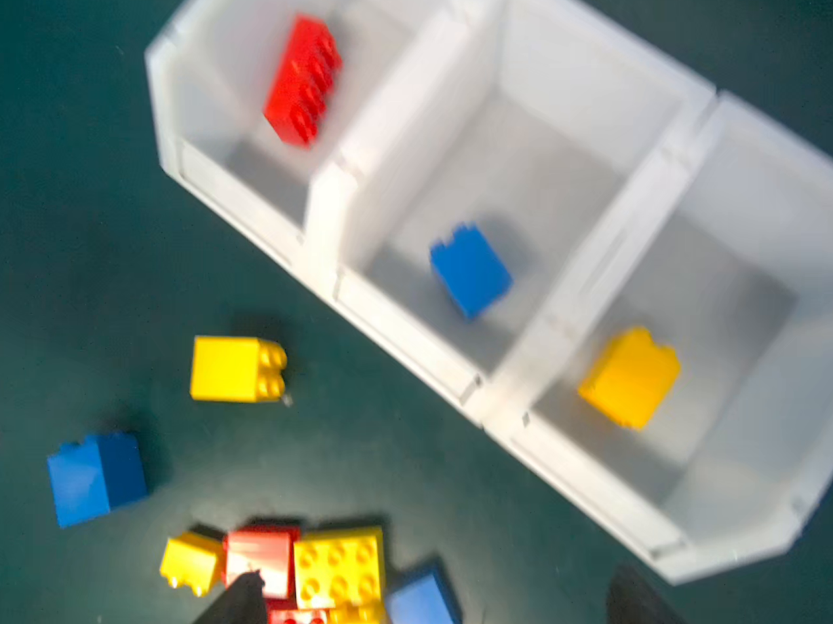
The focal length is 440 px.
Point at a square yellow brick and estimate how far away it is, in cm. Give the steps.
Position in the image: (338, 559)
Endpoints: (295, 573), (384, 564)
Apparent size = sqrt((384 - 295)^2 + (573 - 564)^2) = 89 px
True size ≈ 5.3 cm
Distance = focal length * true size / apparent size = 440 * 5.3 / 89 = 26.2 cm
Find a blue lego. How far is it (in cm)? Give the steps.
Position in the image: (469, 267)
Endpoints: (450, 241), (492, 302)
Apparent size = sqrt((492 - 450)^2 + (302 - 241)^2) = 74 px
True size ≈ 4.1 cm
Distance = focal length * true size / apparent size = 440 * 4.1 / 74 = 24.4 cm
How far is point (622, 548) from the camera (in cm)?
26.1
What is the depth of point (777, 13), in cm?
29.3
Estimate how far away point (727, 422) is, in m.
0.259
